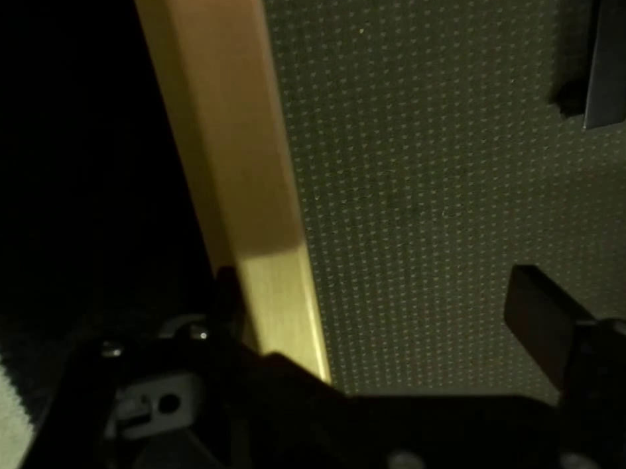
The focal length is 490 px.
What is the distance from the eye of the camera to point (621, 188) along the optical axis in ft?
3.266

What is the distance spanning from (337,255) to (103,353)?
853mm

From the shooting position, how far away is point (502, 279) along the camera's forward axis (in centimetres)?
104.5

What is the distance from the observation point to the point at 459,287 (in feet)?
3.393

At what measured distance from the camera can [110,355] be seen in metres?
0.103

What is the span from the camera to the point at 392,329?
105.3cm

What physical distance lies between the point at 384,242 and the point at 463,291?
22.0 cm

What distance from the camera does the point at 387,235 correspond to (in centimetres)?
95.2

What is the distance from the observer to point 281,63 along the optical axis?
78.2 centimetres

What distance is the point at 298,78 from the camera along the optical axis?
2.613ft

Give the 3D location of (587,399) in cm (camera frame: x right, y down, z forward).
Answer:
(5.0, 3.0, 9.2)

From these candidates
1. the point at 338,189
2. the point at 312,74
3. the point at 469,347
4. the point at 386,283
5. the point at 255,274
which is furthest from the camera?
the point at 469,347

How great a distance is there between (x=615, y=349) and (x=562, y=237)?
1010mm

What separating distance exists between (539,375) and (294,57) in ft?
3.076

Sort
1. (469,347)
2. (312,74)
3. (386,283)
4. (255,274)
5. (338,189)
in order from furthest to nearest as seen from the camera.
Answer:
(469,347) → (386,283) → (338,189) → (312,74) → (255,274)

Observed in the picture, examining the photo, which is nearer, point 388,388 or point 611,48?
point 611,48

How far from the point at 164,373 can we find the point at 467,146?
87.0 centimetres

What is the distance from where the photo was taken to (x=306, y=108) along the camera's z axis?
82.0 centimetres

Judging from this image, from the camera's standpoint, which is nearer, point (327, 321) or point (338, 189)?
point (338, 189)

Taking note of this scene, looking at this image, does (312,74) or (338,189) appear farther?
(338,189)

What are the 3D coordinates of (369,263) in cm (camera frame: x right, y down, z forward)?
(11.0, 5.9, 97.3)

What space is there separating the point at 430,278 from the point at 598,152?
391mm

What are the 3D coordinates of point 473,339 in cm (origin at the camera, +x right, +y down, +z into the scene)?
(35.6, 23.4, 110.5)
